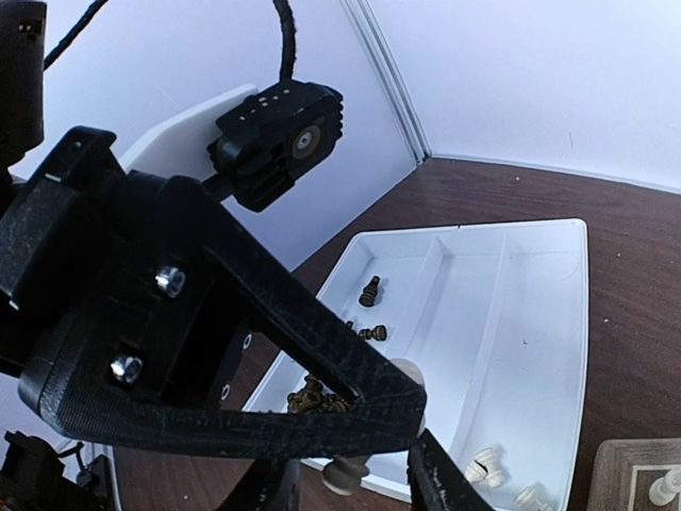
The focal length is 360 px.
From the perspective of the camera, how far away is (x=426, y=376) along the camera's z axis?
29.7 centimetres

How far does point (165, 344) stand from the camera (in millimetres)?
71

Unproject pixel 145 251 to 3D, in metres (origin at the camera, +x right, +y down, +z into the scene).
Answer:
(-0.044, 0.000, 0.071)

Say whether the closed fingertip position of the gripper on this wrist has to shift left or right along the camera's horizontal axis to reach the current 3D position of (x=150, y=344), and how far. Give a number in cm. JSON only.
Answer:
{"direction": "left", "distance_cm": 4.3}

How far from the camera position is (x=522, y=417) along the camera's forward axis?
22.6 cm

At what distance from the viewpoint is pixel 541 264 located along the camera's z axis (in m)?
0.328

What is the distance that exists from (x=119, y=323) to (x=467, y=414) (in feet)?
0.820

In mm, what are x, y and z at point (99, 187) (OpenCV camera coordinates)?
(-59, -16, 72)

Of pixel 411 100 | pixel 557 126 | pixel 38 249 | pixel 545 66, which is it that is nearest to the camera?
pixel 38 249

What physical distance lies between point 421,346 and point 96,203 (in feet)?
0.985

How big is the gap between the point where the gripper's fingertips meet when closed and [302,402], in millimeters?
215

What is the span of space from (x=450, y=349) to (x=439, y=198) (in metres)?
0.271

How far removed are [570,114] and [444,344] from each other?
1.149 feet

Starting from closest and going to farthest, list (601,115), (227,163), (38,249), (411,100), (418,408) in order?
(38,249) < (418,408) < (227,163) < (601,115) < (411,100)

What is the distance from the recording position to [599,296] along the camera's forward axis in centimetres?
27.0

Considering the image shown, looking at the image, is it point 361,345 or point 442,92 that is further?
point 442,92

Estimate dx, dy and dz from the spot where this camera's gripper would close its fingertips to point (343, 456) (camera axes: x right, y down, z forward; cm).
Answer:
(-0.2, -1.2, -2.4)

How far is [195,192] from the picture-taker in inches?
3.20

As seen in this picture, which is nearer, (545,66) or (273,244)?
(545,66)

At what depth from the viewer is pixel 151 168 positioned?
0.352 ft

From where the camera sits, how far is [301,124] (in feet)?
0.421

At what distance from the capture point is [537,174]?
1.487 ft

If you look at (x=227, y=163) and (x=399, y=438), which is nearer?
(x=399, y=438)

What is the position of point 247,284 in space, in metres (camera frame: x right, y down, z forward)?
(-0.022, 0.007, 0.078)

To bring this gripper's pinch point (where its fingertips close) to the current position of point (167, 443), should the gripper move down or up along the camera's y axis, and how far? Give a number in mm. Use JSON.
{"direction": "up", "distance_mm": 17}

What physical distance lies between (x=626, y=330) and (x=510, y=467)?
0.149 metres

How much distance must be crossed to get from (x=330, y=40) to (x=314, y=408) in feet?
1.824
